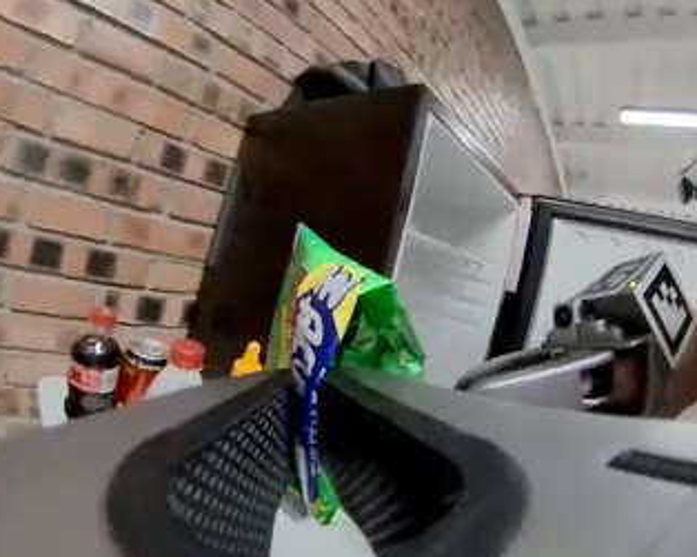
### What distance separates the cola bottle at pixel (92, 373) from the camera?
approximately 30.7 cm

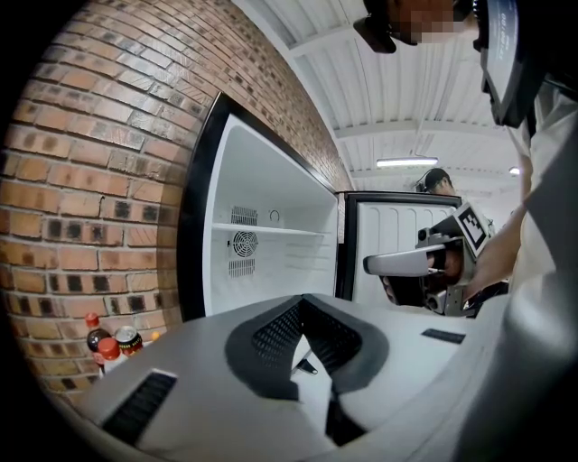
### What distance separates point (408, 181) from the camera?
approximately 306.7 cm

